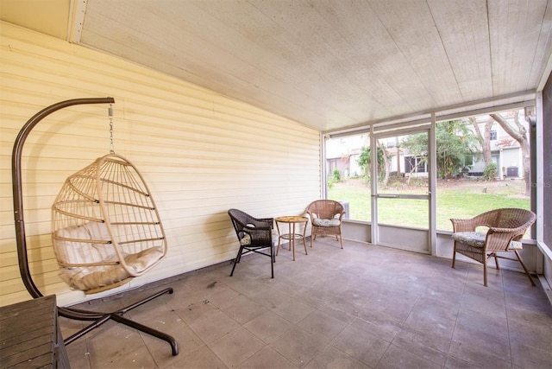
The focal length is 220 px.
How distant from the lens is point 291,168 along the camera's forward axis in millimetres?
4480

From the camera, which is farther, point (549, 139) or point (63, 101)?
point (549, 139)

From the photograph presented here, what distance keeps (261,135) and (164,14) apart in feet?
7.59

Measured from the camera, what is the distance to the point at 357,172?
466cm

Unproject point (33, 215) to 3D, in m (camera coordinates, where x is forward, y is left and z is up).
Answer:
(1.98, 2.20, -0.28)

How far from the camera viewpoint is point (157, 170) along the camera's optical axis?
8.77 ft

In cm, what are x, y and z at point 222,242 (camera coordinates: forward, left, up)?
(329, 80, -87)

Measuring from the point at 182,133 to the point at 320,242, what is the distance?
326cm

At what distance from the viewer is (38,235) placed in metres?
2.01

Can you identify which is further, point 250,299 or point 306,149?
point 306,149

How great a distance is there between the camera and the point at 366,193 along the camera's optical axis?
450 centimetres

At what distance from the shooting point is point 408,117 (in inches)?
154

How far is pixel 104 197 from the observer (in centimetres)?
238

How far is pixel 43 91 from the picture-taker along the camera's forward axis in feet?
6.61

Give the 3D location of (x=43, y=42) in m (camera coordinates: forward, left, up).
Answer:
(2.00, 2.12, 1.29)

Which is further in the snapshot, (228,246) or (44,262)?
(228,246)

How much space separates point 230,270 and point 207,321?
1.12 meters

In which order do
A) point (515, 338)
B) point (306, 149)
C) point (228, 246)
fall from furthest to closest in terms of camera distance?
point (306, 149) > point (228, 246) > point (515, 338)

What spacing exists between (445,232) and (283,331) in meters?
3.18

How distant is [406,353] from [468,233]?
223 centimetres

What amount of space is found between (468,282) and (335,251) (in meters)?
1.81

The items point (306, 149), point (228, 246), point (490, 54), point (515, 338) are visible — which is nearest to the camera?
point (515, 338)

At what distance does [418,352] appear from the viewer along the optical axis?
1619mm
